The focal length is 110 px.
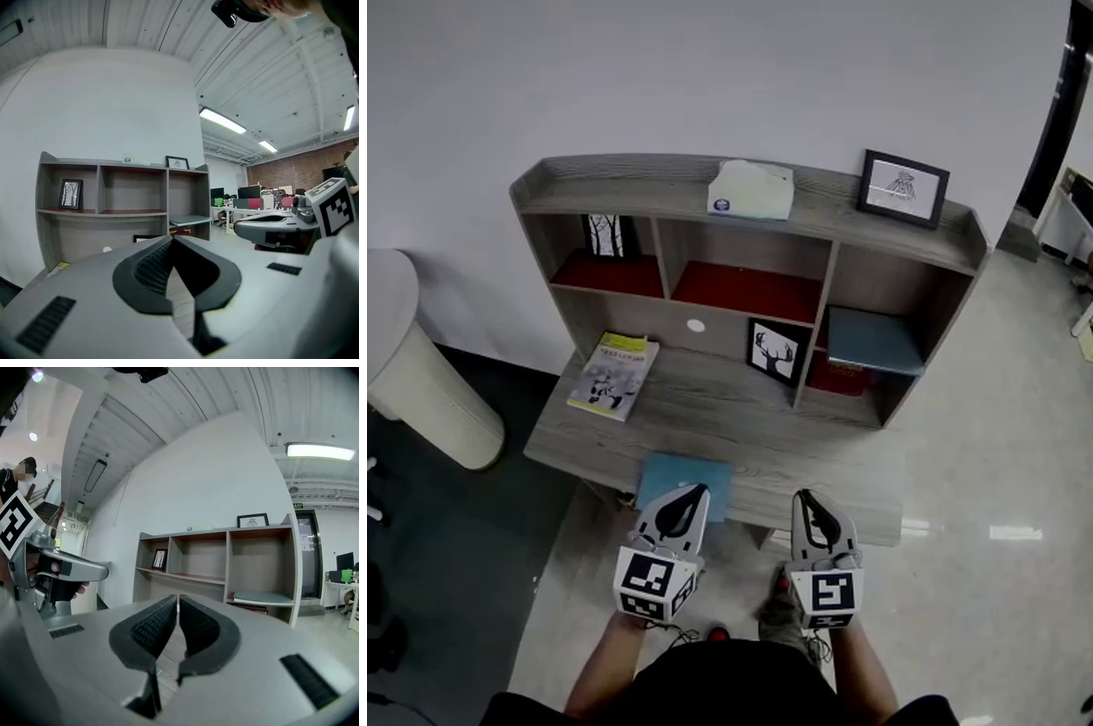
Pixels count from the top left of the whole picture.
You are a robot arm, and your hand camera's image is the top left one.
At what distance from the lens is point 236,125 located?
190.3cm

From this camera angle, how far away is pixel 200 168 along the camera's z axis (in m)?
0.675

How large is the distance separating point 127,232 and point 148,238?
11.5 centimetres

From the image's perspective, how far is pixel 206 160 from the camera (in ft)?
13.578

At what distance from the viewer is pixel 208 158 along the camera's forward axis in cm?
421.0

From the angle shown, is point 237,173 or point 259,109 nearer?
point 259,109

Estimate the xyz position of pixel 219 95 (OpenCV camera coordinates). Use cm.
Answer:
(76.7, -156.7, 165.4)

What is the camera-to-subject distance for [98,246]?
409 mm

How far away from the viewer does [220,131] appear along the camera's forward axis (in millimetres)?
2769

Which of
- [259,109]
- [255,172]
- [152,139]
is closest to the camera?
[152,139]

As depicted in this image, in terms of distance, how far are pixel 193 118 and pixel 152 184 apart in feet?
2.084

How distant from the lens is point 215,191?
332.6 centimetres

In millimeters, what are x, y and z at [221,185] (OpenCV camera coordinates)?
(1729, 242, 4279)

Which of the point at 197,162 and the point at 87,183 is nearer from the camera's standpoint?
the point at 87,183

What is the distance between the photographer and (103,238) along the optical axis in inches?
16.91

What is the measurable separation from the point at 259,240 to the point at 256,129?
360.6cm

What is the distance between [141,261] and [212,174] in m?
4.328

